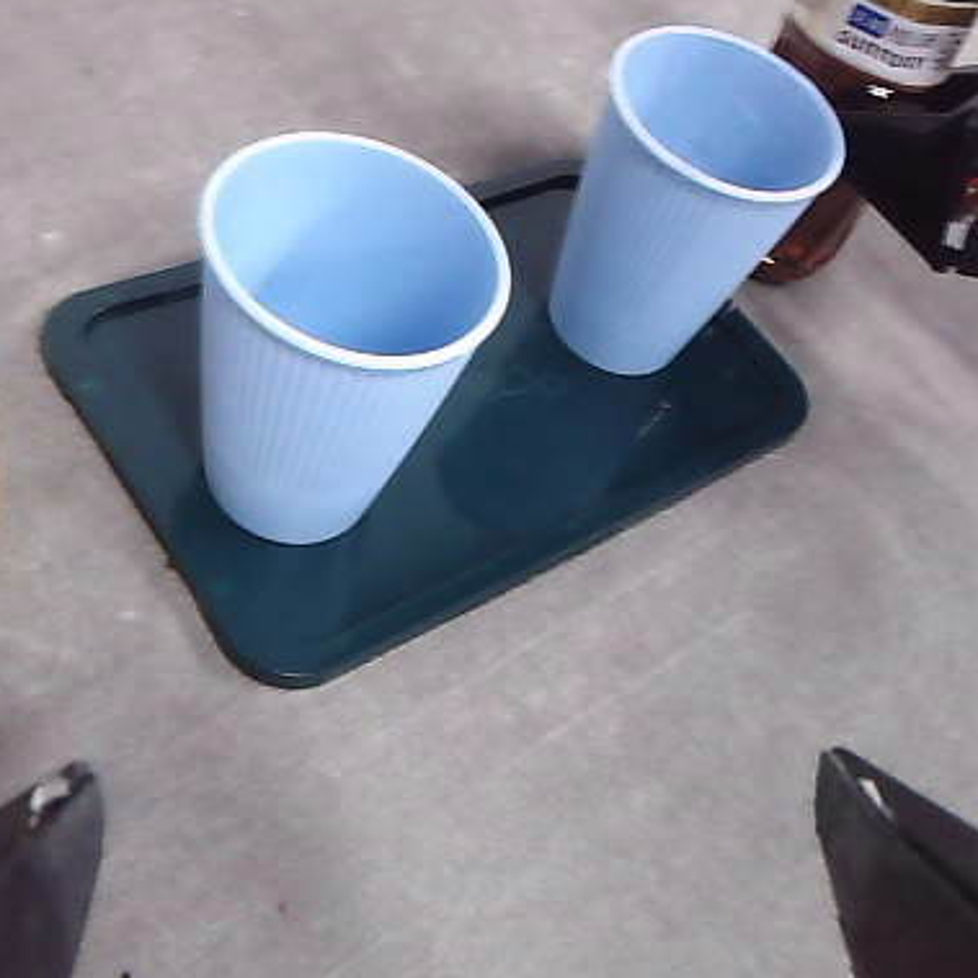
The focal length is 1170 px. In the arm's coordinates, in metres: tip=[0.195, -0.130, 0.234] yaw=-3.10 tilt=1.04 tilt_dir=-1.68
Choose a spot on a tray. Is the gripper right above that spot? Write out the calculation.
Tray: pixel (396, 589)
Spot straight below the gripper: below the picture
Offset right in the picture ≈ 0.025 m
Offset up in the picture ≈ 0.162 m
Picture right, in the arm's axes = (cos(yaw), sin(yaw)) = (cos(-3.10), sin(-3.10)) = (-0.999, -0.042)
Picture up, in the arm's axes = (-sin(yaw), cos(yaw)) = (0.042, -0.999)
Move = offset right × picture right + offset up × picture up = 0.025 × (-0.999, -0.042) + 0.162 × (0.042, -0.999) = (-0.018, -0.163) m
New position = tip + move = (0.195, -0.130) + (-0.018, -0.163) = (0.177, -0.293) m
Length of the move = √((-0.018)² + (-0.163)²) = 0.164 m
Lined up (within 0.02 m)? 0.164 ≥ 0.02, so no
